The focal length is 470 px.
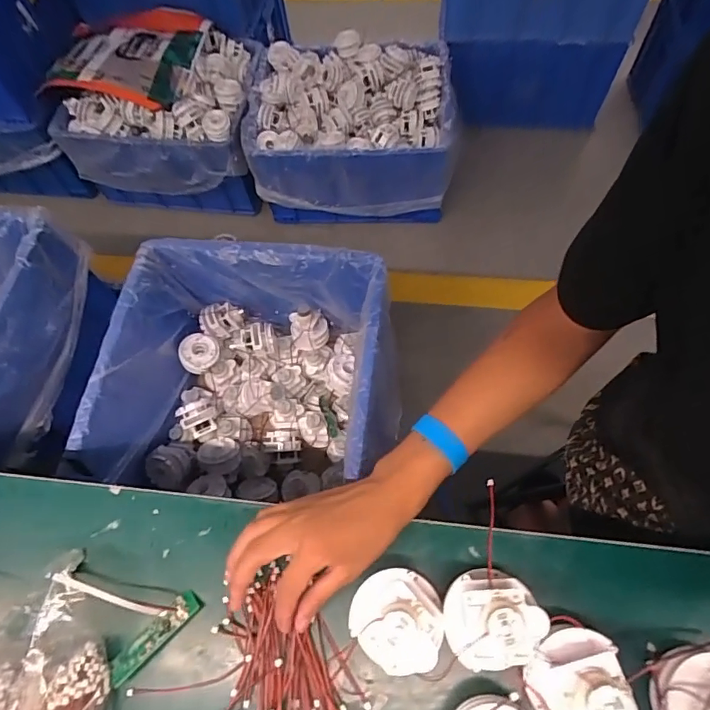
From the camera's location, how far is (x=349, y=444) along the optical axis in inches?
24.90

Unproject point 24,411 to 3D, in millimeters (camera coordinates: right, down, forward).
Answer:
(-548, 94, 794)

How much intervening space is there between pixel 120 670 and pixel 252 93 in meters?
1.403

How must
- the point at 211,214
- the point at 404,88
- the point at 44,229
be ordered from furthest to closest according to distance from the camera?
the point at 211,214
the point at 404,88
the point at 44,229

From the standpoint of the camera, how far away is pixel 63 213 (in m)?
1.698

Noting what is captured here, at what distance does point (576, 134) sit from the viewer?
1504mm

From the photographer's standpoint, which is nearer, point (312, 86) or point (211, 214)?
point (312, 86)

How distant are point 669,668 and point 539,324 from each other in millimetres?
272

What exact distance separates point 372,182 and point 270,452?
82.4cm

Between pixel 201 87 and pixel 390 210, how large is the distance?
66.7 cm

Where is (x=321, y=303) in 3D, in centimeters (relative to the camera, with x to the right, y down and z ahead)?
(-6.2, -9.6, 87.9)

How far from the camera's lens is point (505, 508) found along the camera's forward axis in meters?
0.920

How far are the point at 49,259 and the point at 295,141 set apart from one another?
701 millimetres

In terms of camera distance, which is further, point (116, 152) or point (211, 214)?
point (211, 214)

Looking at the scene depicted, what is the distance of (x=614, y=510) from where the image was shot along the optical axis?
0.473 meters

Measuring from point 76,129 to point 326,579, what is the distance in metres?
1.536

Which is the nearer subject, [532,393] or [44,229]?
[532,393]

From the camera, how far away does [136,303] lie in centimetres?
76.2

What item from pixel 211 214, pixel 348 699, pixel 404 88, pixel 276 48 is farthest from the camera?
pixel 211 214

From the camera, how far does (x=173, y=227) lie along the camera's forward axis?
5.518ft

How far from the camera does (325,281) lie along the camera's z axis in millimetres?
808

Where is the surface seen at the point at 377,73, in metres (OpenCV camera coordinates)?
(0.065, -0.779, 1.322)

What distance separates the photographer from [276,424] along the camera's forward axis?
2.984ft
